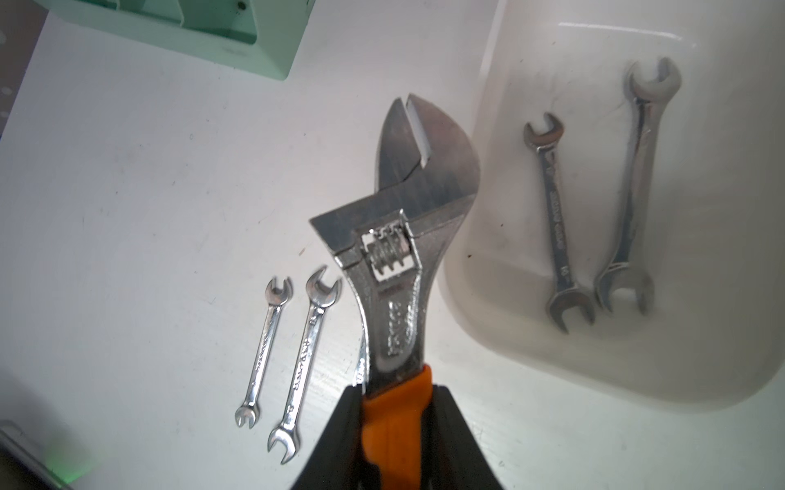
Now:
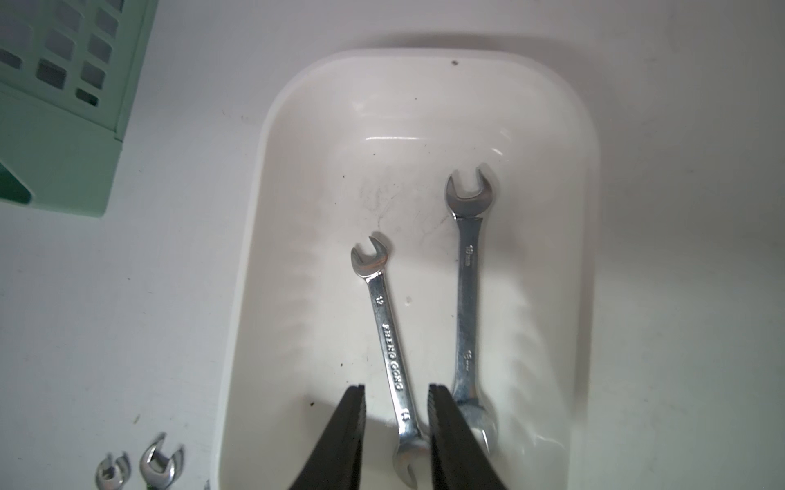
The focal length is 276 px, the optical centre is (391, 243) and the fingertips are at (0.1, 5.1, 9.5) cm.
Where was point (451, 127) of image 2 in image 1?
[645, 19]
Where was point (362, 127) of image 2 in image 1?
[552, 14]
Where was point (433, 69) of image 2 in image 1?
out of view
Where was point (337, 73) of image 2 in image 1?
out of view
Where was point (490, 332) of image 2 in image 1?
[656, 209]
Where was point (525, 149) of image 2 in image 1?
[720, 42]
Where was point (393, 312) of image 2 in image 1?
[560, 183]
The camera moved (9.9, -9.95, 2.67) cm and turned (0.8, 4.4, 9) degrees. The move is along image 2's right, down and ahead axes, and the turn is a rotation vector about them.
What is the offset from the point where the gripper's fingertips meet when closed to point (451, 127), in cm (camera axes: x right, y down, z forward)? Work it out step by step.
Same point in image 1: (645, 19)
Lens distortion: small
Without the rotation = (645, 19) rotated by (-0.8, -4.4, -9) degrees = (572, 5)
Parallax in y = 5 - 127 = -122 px
Pixels from centre = 5 - 243 = -238 px
Depth = (focal length * move down - pixels from centre * move ahead) / parallax = (276 * (-9.95) - (-238) * 2.67) / (-122) = (-2746.2 - (-635.46)) / (-122) = -2110.74 / (-122) = 17.3 cm
Right of the camera: about 3.7 cm
Down from the camera: about -6.8 cm
Offset = (right, down, depth) - fingertips = (3.7, -6.8, 17.3) - (0.1, 5.1, 9.5) = (3.6, -11.9, 7.8) cm
Between the fingers? no
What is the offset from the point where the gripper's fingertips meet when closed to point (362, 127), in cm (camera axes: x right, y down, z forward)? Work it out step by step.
Same point in image 1: (552, 14)
Lens distortion: small
Without the rotation = (552, 14) rotated by (-0.8, -4.4, -9) degrees = (488, 9)
Parallax in x = 488 - 362 = 126 px
Pixels from centre = 488 - 391 = 97 px
Depth = (focal length * move right - pixels from centre * move ahead) / parallax = (276 * 9.9 - 97 * 2.67) / 126 = (2732.4 - 258.99) / 126 = 2473.41 / 126 = 19.6 cm
Right of the camera: about -2.1 cm
Down from the camera: about -7.7 cm
Offset = (right, down, depth) - fingertips = (-2.1, -7.7, 19.6) - (0.1, 5.1, 9.5) = (-2.2, -12.8, 10.1) cm
Between the fingers? no
